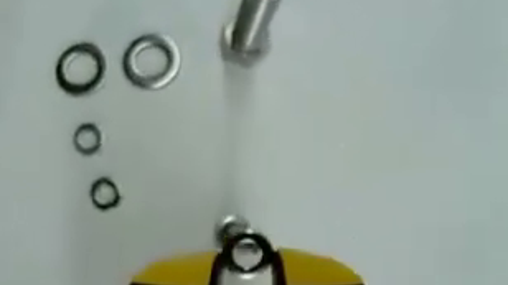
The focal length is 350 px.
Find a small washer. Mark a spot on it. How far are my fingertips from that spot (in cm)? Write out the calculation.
Where the fingertips would meet: pixel (246, 257), depth ≈ 12.5 cm
Small washer: pixel (149, 42), depth ≈ 21.5 cm
Ahead = object depth − fingertip depth = 21.5 − 12.5 = 9.0 cm
Right of the fingertips ≈ -5.9 cm
Down from the fingertips ≈ -9.7 cm
Total distance = √(ahead² + right² + down²) = √(9.0² + (-5.9)² + (-9.7)²) = 14.5 cm
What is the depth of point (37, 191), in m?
0.179
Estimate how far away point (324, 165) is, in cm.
20.8
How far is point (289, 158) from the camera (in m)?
0.206
